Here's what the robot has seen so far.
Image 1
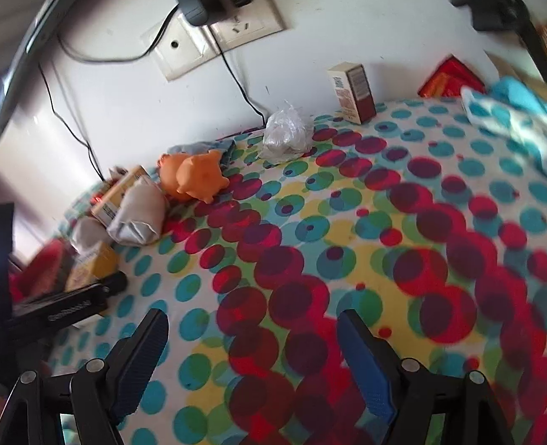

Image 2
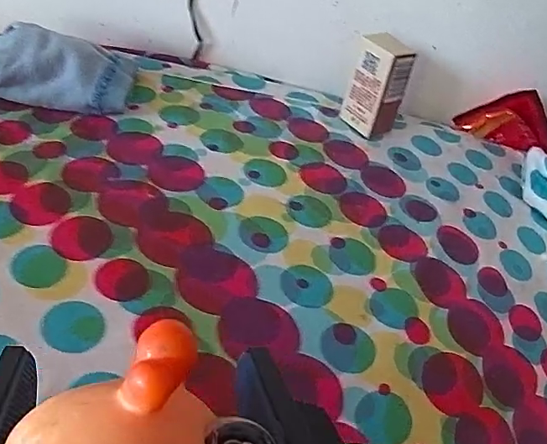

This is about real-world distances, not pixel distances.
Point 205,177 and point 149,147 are 3.6 centimeters apart.
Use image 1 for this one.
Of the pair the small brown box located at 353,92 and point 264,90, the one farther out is point 264,90.
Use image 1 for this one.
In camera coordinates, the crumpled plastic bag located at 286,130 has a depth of 24.2 centimeters.
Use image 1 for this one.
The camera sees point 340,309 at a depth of 13.1 centimeters.
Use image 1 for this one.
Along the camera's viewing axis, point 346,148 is 23.3 centimeters out.
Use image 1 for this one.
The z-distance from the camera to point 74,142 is 44.7 centimeters.
